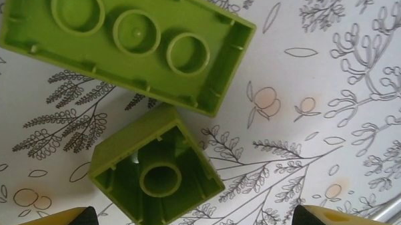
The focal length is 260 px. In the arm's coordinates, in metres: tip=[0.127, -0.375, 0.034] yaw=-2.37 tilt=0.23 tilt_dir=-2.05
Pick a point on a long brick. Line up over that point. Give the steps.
Long brick: pixel (128, 37)
Where the gripper would land: (183, 186)
Offset right in the picture ≈ -0.017 m
Offset up in the picture ≈ 0.063 m
Picture right, in the arm's axes = (cos(yaw), sin(yaw)) = (cos(-2.37), sin(-2.37)) = (-0.717, -0.697)
Picture up, in the arm's axes = (-sin(yaw), cos(yaw)) = (0.697, -0.717)
Move = offset right × picture right + offset up × picture up = -0.017 × (-0.717, -0.697) + 0.063 × (0.697, -0.717) = (0.056, -0.033) m
New position = tip + move = (0.127, -0.375) + (0.056, -0.033) = (0.183, -0.408) m
Distance to move = √(0.056² + (-0.033)²) = 0.065 m
Lined up before the move (within 0.02 m)? 0.065 ≥ 0.02, so no
